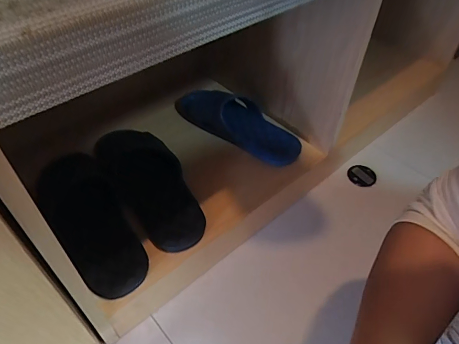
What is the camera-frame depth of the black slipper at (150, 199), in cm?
58.6
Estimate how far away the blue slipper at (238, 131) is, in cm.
69.9
